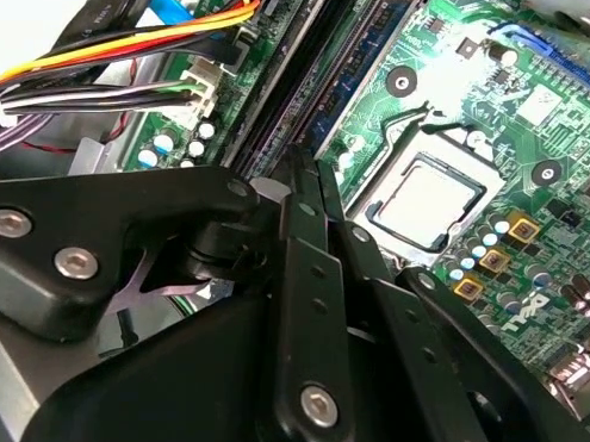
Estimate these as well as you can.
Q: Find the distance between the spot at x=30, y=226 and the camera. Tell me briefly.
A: It's roughly 7.4 cm from the lens.
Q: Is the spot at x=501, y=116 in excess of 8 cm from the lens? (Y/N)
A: Y
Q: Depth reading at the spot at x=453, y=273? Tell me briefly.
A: Close to 22.0 cm.
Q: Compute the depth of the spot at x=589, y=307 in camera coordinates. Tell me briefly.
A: Close to 22.9 cm.
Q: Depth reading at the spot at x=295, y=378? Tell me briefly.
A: Close to 6.9 cm.
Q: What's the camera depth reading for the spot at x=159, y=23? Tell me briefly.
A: Estimated at 13.5 cm.
